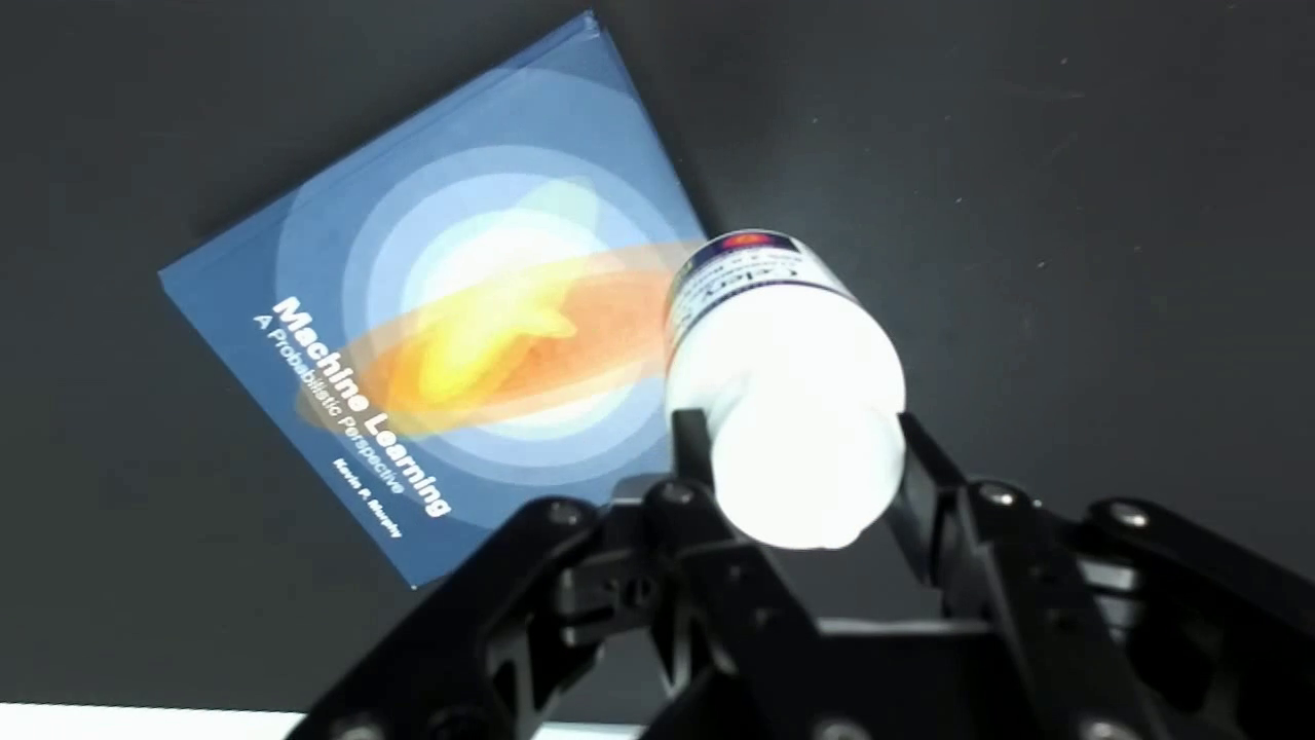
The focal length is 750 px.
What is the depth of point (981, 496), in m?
0.124
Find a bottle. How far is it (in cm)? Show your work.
Position in the image: (783, 361)
Edges: (667, 388), (905, 391)
Size in pixels = √((905 − 667)² + (391 − 388)²) = 238 px
Actual size ≈ 5.5 cm
Depth = focal length × actual size ÷ size in pixels = 750 × 5.5 ÷ 238 = 17.3 cm
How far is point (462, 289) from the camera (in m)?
0.350
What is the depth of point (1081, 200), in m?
0.367
